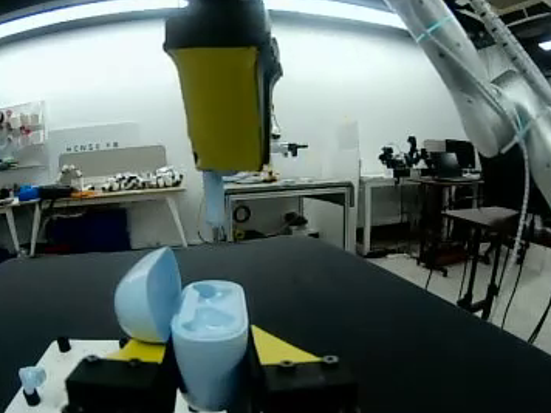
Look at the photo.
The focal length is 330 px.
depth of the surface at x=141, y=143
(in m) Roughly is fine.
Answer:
2.8 metres.
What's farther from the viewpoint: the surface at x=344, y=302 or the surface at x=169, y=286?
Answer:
The surface at x=344, y=302.
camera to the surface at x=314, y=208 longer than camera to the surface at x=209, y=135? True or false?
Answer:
True.
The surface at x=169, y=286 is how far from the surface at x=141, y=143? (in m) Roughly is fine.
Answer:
3.0 metres.
